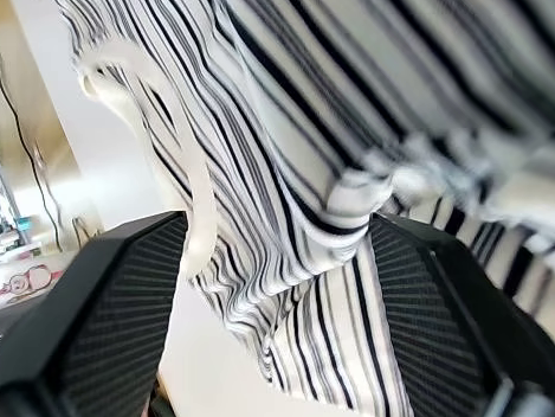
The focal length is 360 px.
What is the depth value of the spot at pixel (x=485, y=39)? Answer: 7.8 cm
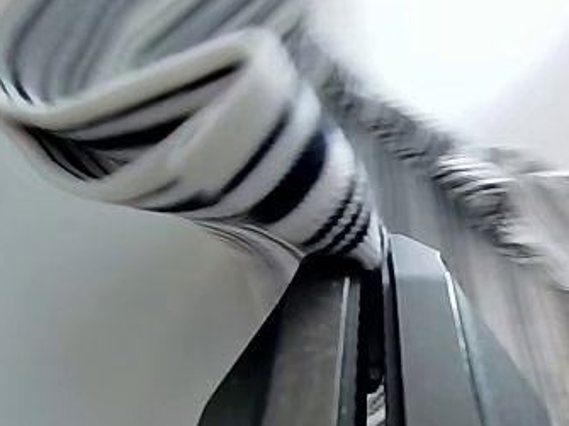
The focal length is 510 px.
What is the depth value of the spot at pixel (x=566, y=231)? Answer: 28.4 cm
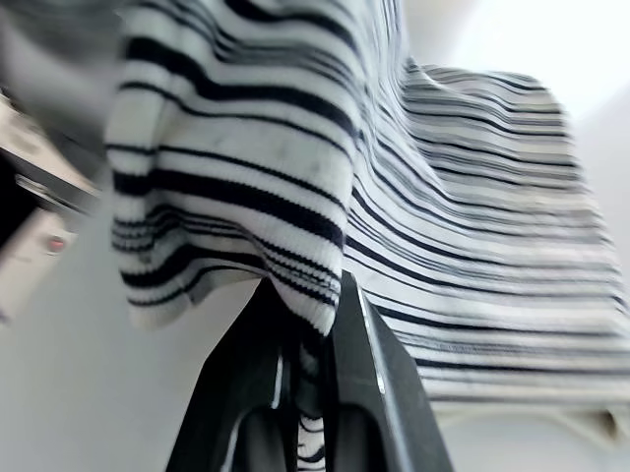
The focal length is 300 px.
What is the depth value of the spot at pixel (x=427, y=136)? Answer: 17.3 cm
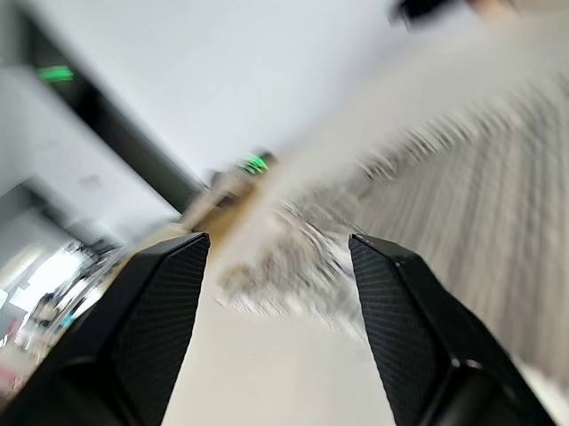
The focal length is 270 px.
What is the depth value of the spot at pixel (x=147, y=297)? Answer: 6.1 cm
